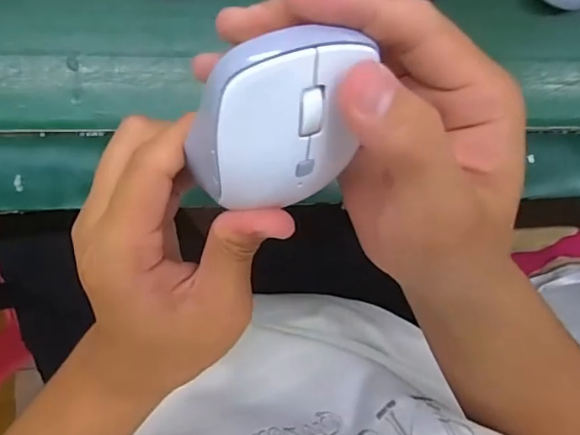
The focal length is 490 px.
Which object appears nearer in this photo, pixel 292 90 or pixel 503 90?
pixel 292 90

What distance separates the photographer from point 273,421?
1.140ft

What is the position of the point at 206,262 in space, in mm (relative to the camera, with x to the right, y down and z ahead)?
(-35, 18, 207)

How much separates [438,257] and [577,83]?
11.88 inches

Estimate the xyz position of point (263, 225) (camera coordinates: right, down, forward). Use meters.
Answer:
(-0.011, 0.003, 0.188)

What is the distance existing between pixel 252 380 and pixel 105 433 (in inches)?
5.61

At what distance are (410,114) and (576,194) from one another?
32.3 cm

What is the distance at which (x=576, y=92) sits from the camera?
38.5cm

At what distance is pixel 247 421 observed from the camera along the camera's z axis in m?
0.354

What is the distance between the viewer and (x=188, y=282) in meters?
0.207

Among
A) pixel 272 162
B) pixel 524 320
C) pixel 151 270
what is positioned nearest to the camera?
pixel 272 162

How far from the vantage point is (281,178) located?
0.562 feet

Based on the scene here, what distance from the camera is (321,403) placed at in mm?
348

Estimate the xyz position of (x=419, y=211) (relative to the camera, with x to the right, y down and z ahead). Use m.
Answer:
(0.040, -0.002, 0.157)

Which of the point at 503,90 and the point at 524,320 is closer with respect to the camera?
the point at 503,90

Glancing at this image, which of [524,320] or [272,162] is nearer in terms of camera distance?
[272,162]

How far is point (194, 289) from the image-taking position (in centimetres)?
20.7

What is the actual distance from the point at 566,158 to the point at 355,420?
251 mm

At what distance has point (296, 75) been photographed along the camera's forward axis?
0.141m

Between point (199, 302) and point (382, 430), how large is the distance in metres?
0.160

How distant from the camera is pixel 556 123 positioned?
1.304 feet

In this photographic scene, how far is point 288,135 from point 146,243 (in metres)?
0.073

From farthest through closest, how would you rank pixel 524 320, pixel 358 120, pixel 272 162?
pixel 524 320
pixel 272 162
pixel 358 120
